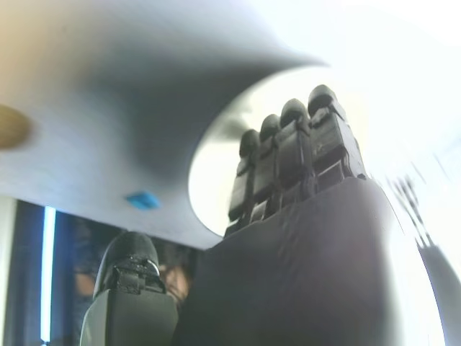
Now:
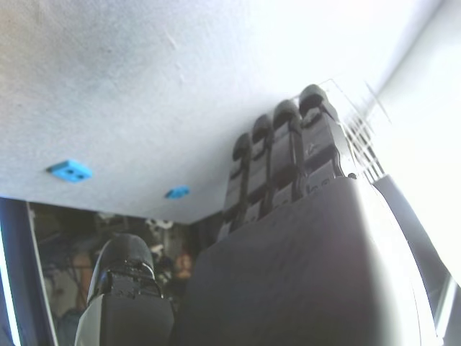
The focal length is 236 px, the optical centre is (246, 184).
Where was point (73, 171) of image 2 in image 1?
[145, 202]
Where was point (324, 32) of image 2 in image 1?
[406, 106]
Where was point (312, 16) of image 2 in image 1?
[401, 95]
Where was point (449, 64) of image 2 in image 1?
out of view
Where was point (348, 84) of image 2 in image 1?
[411, 148]
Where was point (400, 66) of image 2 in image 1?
out of view
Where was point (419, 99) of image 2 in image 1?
out of view
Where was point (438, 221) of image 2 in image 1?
out of view
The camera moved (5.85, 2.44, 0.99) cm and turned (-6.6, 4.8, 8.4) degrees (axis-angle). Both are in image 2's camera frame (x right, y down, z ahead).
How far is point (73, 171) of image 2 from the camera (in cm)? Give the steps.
Same point in image 1: (145, 202)
Lens distortion: small
Without the rotation = (145, 202) rotated by (6.6, -4.8, -8.4) degrees = (123, 192)
Disparity in x = 123 - 73 = 50 px
Pixels from centre = 123 - 246 = -123 px
Depth = (focal length · move right - pixels from centre · move ahead) / disparity = (236 · 5.85 - (-123) · 0.99) / 50 = (1380.6 - (-121.77)) / 50 = 1502.37 / 50 = 30.0 cm
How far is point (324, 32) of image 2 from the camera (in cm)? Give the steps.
Same point in image 1: (406, 106)
Lens distortion: small
Without the rotation = (406, 106) rotated by (6.6, -4.8, -8.4) degrees = (371, 58)
Disparity in x = 371 - 324 = 47 px
Pixels from centre = 371 - 246 = 125 px
Depth = (focal length · move right - pixels from centre · move ahead) / disparity = (236 · 5.85 - 125 · 0.99) / 47 = (1380.6 - 123.75) / 47 = 1256.85 / 47 = 26.7 cm
